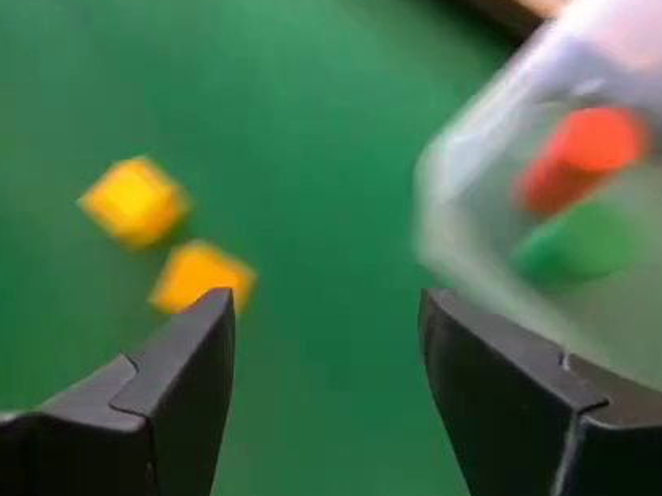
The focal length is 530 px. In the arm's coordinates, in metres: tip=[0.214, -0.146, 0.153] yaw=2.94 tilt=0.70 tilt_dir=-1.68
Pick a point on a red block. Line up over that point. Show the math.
Red block: at (577, 153)
Where the gripper would land: (334, 366)
Offset right in the image: about 0.102 m
Offset up in the image: about 0.079 m
Image right, in the arm's axes = (cos(yaw), sin(yaw)) = (cos(2.94), sin(2.94)) = (-0.980, 0.200)
Image up, in the arm's axes = (-sin(yaw), cos(yaw)) = (-0.200, -0.980)
Move = offset right * image right + offset up * image up = 0.102 * (-0.980, 0.200) + 0.079 * (-0.200, -0.980) = (-0.116, -0.057) m
Target = tip + move = (0.214, -0.146) + (-0.116, -0.057) = (0.098, -0.203) m
Length of the move = sqrt((-0.116)^2 + (-0.057)^2) = 0.129 m
Lined up before moving (within 0.02 m)? 0.129 >= 0.02, so no
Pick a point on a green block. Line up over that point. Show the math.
Green block: at (577, 243)
Where the gripper would land: (334, 366)
Offset right in the image: about 0.118 m
Offset up in the image: about 0.054 m
Image right, in the arm's axes = (cos(yaw), sin(yaw)) = (cos(2.94), sin(2.94)) = (-0.980, 0.200)
Image up, in the arm's axes = (-sin(yaw), cos(yaw)) = (-0.200, -0.980)
Move = offset right * image right + offset up * image up = 0.118 * (-0.980, 0.200) + 0.054 * (-0.200, -0.980) = (-0.126, -0.029) m
Target = tip + move = (0.214, -0.146) + (-0.126, -0.029) = (0.088, -0.175) m
Length of the move = sqrt((-0.126)^2 + (-0.029)^2) = 0.129 m
Lined up before moving (within 0.02 m)? 0.129 >= 0.02, so no
